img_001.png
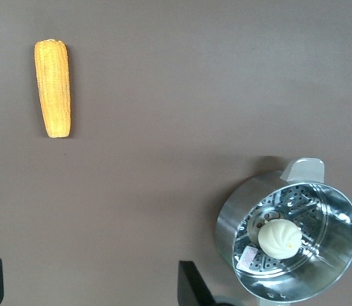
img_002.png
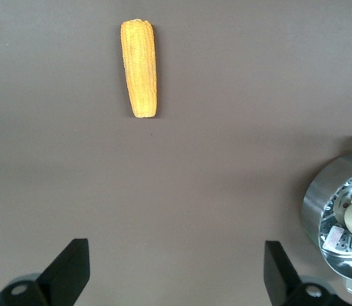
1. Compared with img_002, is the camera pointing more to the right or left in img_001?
Right
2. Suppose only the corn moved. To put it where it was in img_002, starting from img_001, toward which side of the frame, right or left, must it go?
Right
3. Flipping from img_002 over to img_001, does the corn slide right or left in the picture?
Left
